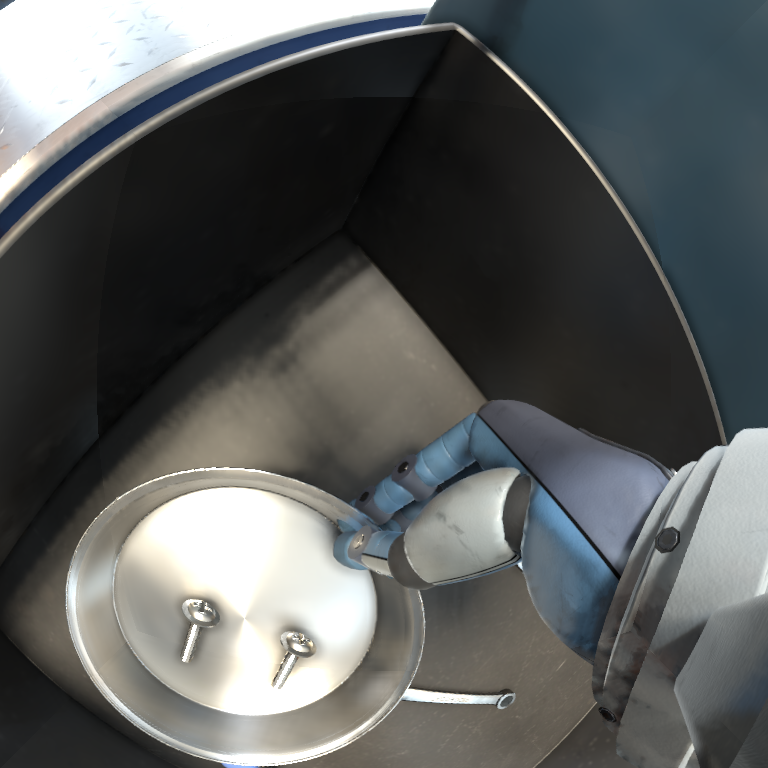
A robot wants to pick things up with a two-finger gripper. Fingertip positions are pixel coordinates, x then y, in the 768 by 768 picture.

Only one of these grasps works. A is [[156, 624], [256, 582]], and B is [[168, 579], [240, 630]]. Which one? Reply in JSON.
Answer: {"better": "B", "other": "blocked"}

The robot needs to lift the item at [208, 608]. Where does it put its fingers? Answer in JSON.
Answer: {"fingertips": [[198, 630], [212, 578]]}

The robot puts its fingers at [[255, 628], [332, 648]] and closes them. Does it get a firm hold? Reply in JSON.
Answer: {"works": true}

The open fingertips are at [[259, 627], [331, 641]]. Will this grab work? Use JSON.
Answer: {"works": true}

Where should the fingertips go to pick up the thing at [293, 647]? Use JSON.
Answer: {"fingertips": [[230, 638], [358, 628]]}

